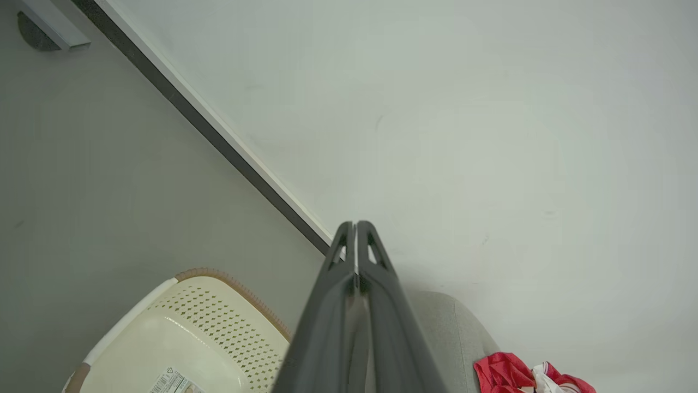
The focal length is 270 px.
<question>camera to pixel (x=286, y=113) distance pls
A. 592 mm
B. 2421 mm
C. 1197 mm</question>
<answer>A</answer>
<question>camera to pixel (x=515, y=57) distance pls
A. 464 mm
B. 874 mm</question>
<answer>A</answer>
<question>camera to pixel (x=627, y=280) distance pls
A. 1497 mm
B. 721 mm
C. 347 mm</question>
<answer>B</answer>
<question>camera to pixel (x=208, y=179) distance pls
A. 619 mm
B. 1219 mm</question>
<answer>A</answer>
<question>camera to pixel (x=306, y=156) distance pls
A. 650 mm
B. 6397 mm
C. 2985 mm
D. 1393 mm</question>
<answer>A</answer>
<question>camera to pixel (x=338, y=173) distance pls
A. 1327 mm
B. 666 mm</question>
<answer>B</answer>
